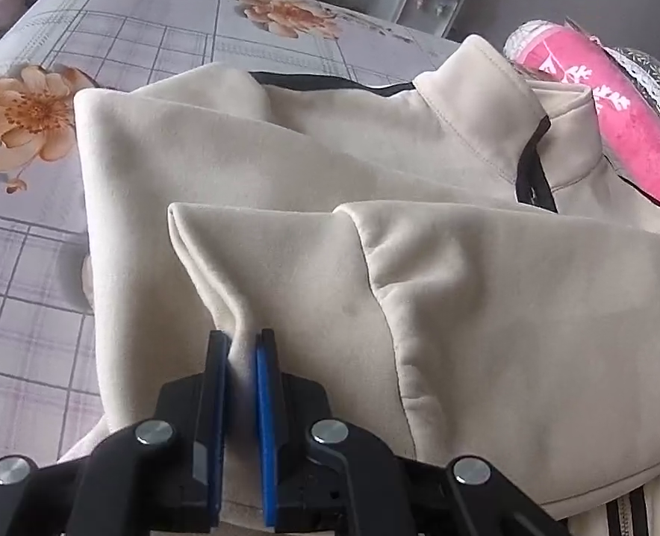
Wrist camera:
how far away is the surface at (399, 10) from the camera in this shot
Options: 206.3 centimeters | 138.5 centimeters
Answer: 138.5 centimeters
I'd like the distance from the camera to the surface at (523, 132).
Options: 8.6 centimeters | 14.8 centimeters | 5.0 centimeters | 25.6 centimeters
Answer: 25.6 centimeters
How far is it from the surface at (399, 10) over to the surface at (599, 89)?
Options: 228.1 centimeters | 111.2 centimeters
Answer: 111.2 centimeters
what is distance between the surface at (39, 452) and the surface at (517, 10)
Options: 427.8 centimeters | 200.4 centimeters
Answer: 200.4 centimeters
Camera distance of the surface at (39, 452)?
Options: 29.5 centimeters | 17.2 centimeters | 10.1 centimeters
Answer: 10.1 centimeters
